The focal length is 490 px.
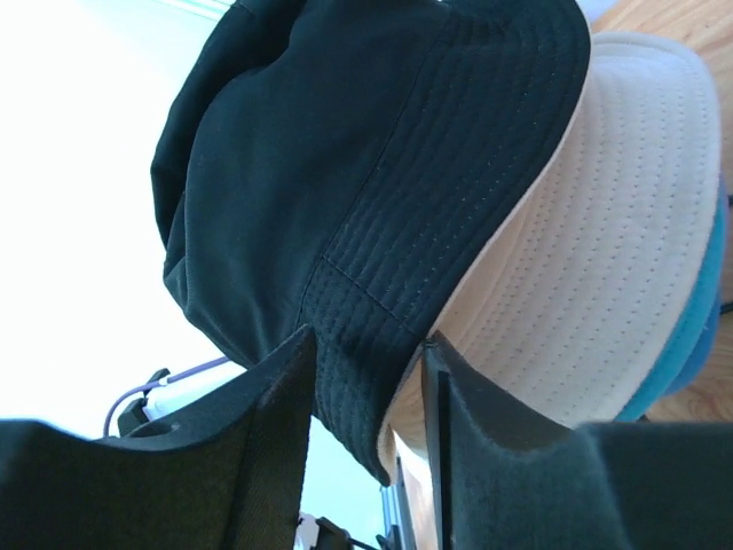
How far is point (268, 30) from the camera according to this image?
0.646 ft

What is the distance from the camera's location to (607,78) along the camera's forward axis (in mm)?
170

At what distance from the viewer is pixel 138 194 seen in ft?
3.065

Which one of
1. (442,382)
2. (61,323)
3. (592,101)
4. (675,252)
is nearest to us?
(442,382)

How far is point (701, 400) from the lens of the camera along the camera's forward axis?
0.816ft

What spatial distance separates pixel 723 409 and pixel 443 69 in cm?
21.5

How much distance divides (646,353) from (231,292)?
143 mm

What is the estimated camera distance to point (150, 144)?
92.4cm

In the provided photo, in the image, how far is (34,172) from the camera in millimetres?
918

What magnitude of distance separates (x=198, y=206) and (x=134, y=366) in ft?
2.905

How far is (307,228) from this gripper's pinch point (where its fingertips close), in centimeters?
4.4

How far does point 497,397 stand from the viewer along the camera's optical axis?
9.0cm

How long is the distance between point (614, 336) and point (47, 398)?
1.098m

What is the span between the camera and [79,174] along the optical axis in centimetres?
92.3

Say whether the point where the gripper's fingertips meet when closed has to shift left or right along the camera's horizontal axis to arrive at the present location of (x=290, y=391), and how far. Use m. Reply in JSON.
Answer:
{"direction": "left", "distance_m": 0.018}

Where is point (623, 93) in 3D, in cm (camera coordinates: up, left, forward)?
(6.3, -8.9, 16.5)

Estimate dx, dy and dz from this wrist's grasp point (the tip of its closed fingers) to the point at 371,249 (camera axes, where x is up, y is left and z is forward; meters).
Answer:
(0.027, 0.000, 0.002)

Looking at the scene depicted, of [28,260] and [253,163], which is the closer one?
[253,163]

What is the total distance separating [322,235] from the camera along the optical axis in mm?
163

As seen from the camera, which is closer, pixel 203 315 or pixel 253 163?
pixel 253 163

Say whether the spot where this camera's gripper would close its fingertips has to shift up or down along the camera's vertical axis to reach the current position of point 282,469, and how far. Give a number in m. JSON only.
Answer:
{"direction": "down", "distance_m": 0.020}

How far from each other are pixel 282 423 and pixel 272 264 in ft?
0.281

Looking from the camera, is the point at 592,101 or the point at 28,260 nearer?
the point at 592,101

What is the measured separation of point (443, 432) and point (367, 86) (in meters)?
0.119

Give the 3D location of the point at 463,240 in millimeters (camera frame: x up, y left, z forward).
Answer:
(10, -27, 138)

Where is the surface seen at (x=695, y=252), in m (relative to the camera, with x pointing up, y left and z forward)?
(0.007, -0.097, 0.139)

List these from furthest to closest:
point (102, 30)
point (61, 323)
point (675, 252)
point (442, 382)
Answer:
point (61, 323), point (102, 30), point (675, 252), point (442, 382)
